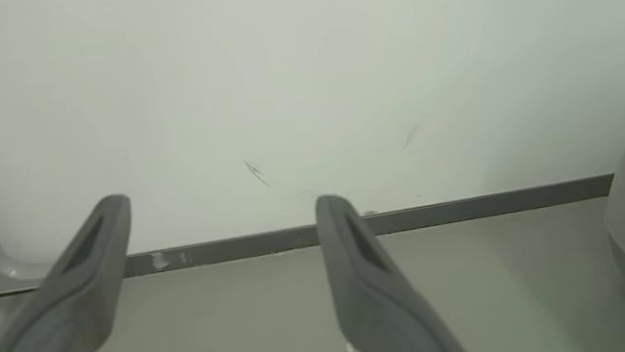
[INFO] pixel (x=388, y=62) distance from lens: 73.3 cm.
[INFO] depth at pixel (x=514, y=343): 68.4 cm.
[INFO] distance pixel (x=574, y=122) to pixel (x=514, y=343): 39.3 cm.
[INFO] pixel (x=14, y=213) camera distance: 72.6 cm.
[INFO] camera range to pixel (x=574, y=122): 85.4 cm.
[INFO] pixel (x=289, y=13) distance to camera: 66.6 cm.
